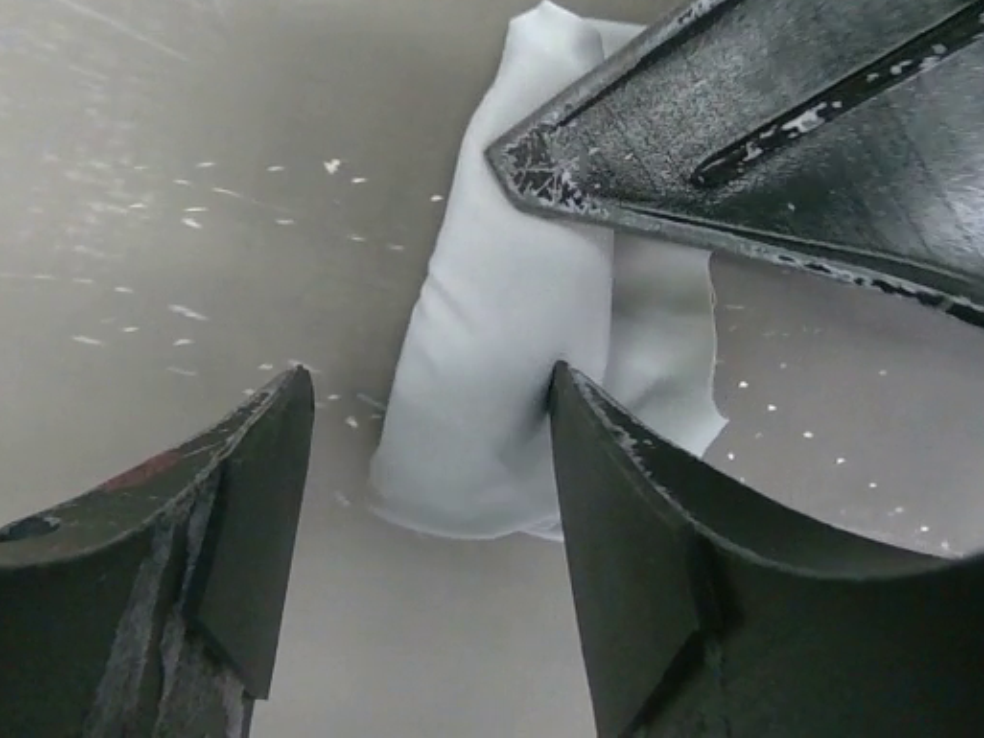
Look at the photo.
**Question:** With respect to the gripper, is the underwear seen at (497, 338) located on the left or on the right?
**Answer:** right

